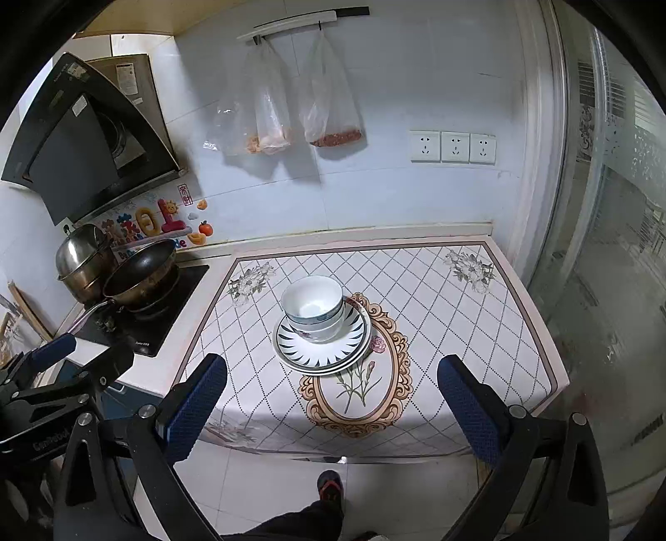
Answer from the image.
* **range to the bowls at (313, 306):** 0.528 metres
